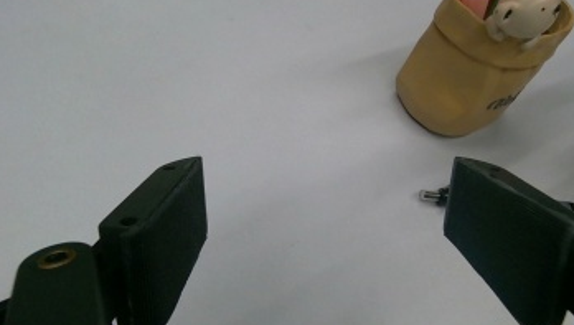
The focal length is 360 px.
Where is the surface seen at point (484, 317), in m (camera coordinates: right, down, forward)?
(0.099, 0.078, 0.171)

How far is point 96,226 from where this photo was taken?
0.613 ft

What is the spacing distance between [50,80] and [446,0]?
25.4cm

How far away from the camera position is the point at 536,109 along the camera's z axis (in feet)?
0.868

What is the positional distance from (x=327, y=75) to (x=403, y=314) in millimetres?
174

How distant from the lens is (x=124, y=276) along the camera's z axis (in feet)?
0.231

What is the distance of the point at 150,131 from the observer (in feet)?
0.744

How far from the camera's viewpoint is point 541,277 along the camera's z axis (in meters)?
0.071

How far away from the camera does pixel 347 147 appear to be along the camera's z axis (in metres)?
0.230

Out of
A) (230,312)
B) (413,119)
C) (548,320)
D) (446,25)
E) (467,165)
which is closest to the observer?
(548,320)

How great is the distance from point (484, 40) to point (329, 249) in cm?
13.8

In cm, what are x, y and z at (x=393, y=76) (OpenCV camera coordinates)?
(8.2, -6.6, 27.4)

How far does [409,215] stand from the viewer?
0.203 metres

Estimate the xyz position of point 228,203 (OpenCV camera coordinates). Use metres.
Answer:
(-0.032, 0.023, 0.200)

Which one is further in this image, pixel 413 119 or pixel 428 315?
pixel 413 119

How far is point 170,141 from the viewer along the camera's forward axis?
223 millimetres

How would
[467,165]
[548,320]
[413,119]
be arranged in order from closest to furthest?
1. [548,320]
2. [467,165]
3. [413,119]

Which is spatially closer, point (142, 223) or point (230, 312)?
point (142, 223)

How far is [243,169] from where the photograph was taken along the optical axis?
8.44 inches

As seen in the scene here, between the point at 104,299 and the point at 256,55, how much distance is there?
239 millimetres

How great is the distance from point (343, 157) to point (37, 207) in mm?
172

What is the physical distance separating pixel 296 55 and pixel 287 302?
18.6 cm

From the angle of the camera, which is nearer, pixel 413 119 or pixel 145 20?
pixel 413 119
